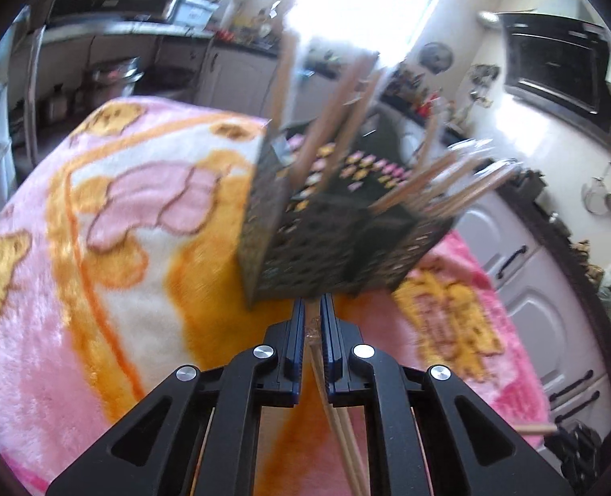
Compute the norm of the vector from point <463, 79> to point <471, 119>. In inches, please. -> 19
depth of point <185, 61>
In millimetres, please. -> 1037
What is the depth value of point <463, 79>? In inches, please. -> 55
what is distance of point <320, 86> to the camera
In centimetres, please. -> 121
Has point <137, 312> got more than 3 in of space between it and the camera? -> yes
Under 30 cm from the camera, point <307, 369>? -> yes
